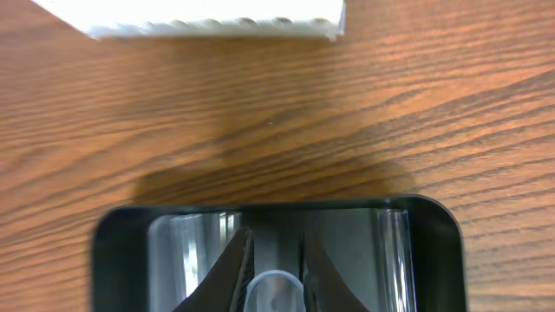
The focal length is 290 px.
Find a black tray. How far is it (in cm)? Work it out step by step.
Location: (114, 234)
Edge pixels: (92, 253), (463, 253)
Span in pixels = 463 − 92 = 371 px
True span ≈ 18.3 cm
Distance = focal length × true span ÷ span in pixels = 290 × 18.3 ÷ 371 = 14.3 cm
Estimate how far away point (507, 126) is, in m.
0.173
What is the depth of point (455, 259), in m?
0.133
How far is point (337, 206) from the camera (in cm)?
17.3
